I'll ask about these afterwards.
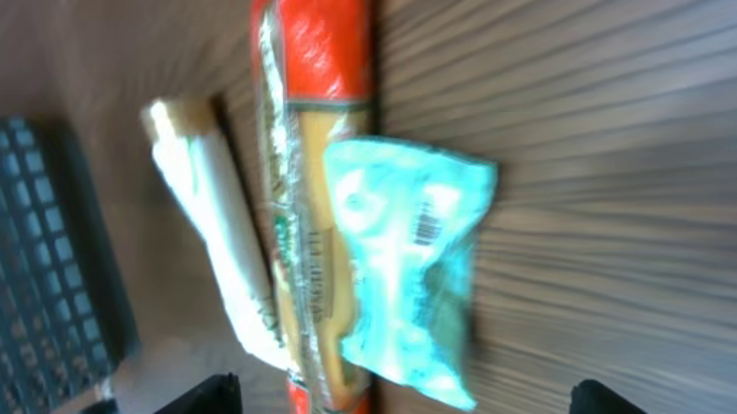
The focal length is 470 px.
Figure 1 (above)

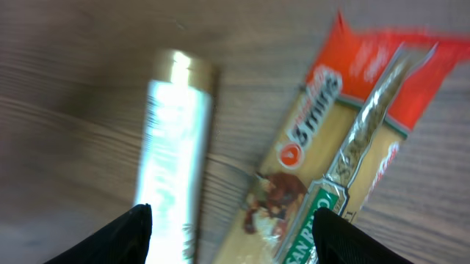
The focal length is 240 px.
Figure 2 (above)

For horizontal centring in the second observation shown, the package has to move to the left.
